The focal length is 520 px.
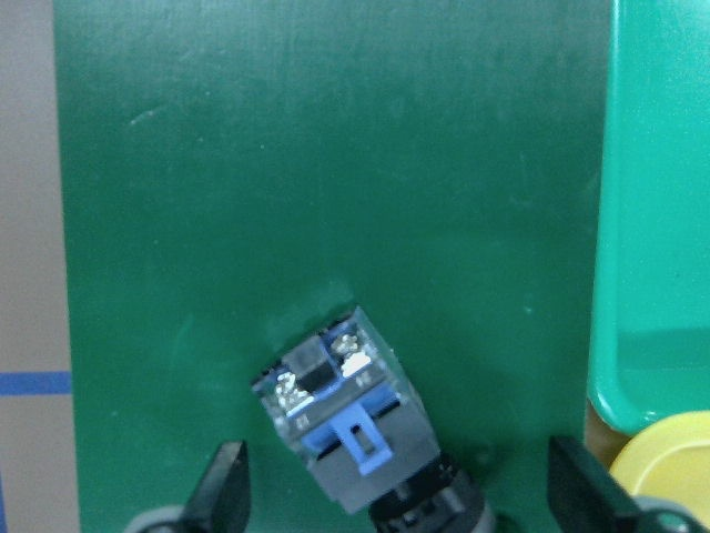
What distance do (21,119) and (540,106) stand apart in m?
0.196

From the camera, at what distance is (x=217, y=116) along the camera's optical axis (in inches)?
5.48

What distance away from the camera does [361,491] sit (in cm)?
13.1

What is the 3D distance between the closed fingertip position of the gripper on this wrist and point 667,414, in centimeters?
11.8

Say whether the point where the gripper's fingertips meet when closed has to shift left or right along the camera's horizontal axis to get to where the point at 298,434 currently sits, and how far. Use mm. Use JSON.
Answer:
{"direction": "left", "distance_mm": 26}

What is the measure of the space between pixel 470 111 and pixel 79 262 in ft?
0.379

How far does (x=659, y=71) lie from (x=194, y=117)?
18.8cm

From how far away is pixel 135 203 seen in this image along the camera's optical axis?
14.1cm

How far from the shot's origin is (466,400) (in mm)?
152

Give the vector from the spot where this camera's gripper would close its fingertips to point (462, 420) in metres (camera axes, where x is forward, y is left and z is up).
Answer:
(-0.008, -0.019, 0.012)

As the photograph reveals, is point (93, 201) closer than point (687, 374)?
Yes

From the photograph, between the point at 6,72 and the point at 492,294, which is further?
the point at 6,72

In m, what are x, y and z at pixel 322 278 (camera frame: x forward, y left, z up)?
(0.146, 0.010, -0.003)

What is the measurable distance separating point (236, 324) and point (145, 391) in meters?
0.032

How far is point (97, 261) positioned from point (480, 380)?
0.114 m

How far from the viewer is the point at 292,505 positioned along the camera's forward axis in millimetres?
153

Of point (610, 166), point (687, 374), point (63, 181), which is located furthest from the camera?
point (687, 374)

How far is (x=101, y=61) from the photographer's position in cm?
13.6

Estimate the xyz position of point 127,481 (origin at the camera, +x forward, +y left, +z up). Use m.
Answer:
(0.149, 0.067, -0.062)

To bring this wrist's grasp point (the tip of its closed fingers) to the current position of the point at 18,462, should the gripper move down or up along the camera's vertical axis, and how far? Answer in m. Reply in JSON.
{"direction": "down", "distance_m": 0.026}

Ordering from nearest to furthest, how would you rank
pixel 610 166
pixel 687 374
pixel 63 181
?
pixel 63 181
pixel 610 166
pixel 687 374

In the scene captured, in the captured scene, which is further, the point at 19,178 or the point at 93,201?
the point at 19,178

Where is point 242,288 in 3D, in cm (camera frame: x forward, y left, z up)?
(14.5, 3.2, -0.6)

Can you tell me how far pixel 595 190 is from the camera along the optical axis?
0.147m

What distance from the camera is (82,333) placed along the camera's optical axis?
14.3 cm

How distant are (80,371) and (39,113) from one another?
120mm

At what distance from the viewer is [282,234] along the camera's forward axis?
144 millimetres
